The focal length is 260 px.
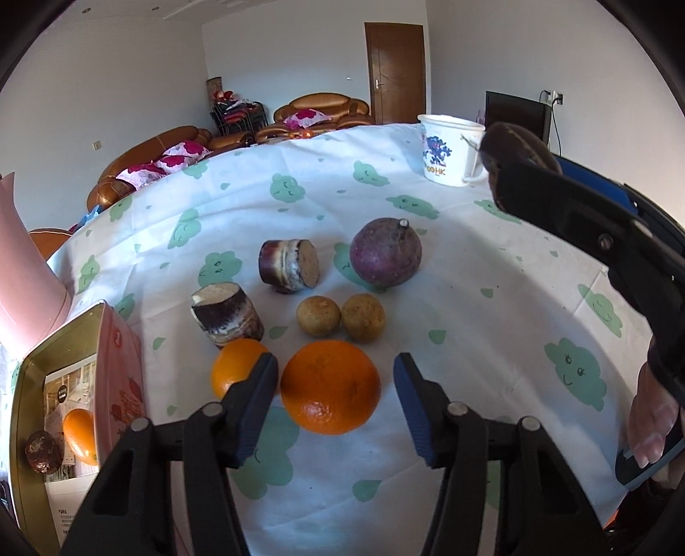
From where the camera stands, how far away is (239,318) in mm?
146

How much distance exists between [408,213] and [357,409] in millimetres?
223

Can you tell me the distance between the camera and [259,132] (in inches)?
111.28

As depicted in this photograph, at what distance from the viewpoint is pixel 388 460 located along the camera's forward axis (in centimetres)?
10.7

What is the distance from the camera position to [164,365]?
154 mm

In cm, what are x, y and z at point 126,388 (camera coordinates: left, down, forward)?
(13.3, 6.1, 11.9)

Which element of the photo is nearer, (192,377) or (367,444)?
(367,444)

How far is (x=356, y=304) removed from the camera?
0.150 m

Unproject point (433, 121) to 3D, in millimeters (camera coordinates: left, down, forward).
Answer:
(-129, -223, 271)

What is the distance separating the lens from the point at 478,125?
0.273 metres

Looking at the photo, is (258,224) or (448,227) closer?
(448,227)

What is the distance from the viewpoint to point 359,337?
152 millimetres

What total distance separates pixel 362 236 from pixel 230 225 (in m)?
0.182

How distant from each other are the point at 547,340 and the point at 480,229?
143 millimetres

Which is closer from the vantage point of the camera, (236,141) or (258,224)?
(258,224)

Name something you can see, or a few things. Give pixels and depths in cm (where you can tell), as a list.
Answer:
- dark brown fruit (42, 452)
- pink tin box (56, 385)
- large orange (330, 387): 10.2 cm
- purple round fruit (385, 252): 16.3 cm
- smaller orange (233, 366): 11.9 cm

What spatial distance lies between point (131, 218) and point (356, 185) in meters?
0.324

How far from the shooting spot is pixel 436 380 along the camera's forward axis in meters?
0.135
